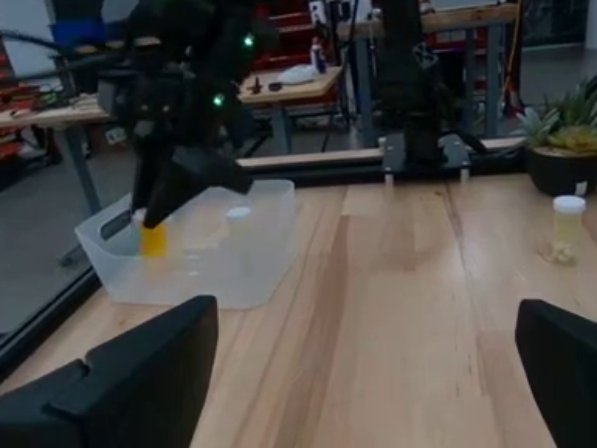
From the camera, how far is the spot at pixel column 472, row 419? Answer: The spot at pixel column 472, row 419 appears at a camera distance of 30.9 centimetres.
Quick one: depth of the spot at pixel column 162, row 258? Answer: The spot at pixel column 162, row 258 sits 48.1 centimetres from the camera.
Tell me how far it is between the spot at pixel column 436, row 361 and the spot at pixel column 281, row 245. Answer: distance from the spot at pixel column 436, row 361 to the spot at pixel column 281, row 245 is roughly 21.0 centimetres
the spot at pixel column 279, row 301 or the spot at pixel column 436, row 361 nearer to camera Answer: Of the two, the spot at pixel column 279, row 301 and the spot at pixel column 436, row 361, the one nearest the camera is the spot at pixel column 436, row 361.
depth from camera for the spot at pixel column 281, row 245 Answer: Relative to the camera, the spot at pixel column 281, row 245 sits at a depth of 51.6 centimetres.
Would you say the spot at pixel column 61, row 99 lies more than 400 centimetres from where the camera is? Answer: no
